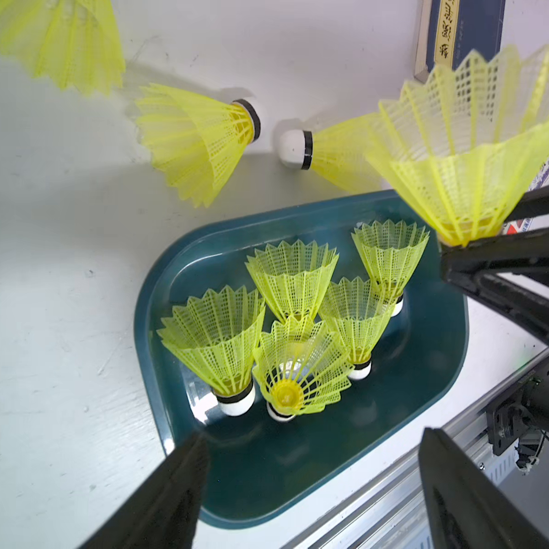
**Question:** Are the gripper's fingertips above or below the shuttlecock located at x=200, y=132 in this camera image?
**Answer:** The gripper's fingertips appear below the shuttlecock located at x=200, y=132 in the camera image.

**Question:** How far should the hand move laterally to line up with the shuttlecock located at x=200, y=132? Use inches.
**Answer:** My estimate is 2.4 in to the left.

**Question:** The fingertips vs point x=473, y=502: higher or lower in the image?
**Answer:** In the image, the fingertips appear higher than point x=473, y=502.

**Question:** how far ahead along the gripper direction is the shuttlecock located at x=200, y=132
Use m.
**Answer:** 0.111 m.

